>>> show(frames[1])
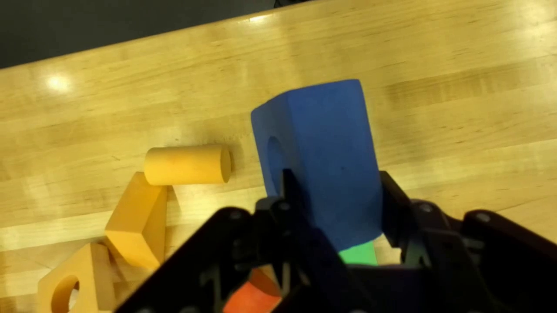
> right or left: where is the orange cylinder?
left
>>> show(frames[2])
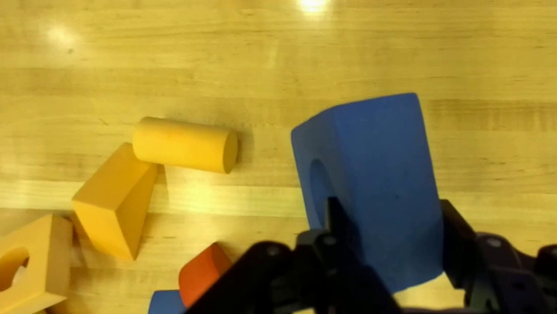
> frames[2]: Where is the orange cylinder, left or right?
left
